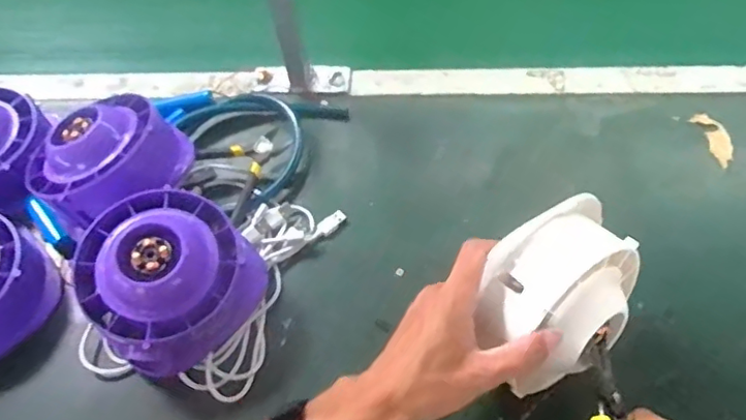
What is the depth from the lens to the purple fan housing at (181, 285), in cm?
50.9
